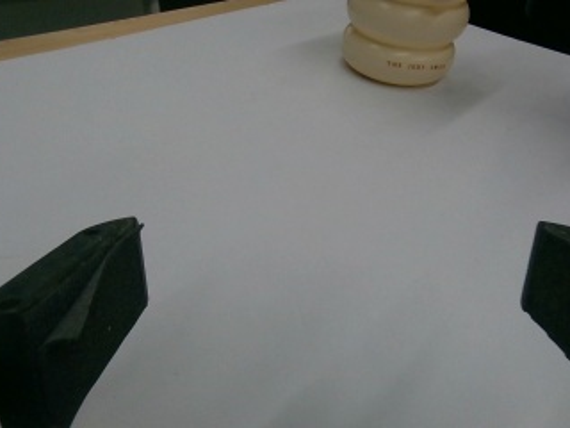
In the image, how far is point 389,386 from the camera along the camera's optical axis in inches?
5.77

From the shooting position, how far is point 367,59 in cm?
32.2

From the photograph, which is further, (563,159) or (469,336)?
(563,159)

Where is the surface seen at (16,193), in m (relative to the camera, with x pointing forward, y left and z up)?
(0.207, 0.142, 0.011)

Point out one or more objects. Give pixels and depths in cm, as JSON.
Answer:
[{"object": "holder", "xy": [401, 40], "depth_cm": 30.1}]

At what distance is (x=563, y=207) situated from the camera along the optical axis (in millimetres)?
234

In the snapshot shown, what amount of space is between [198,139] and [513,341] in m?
0.209

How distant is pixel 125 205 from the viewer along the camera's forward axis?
0.206 metres

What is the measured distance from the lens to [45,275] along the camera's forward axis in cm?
6.5

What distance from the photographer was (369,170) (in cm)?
24.6

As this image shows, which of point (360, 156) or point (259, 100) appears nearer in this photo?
point (360, 156)

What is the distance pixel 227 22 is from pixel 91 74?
0.177 meters

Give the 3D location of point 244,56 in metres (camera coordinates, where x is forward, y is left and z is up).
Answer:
(0.361, 0.037, 0.147)

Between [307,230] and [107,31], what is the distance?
1.222 ft

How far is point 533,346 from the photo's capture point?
6.43 inches

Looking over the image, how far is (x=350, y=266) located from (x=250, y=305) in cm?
5.3

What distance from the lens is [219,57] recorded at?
354mm

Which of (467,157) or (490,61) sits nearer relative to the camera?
(467,157)
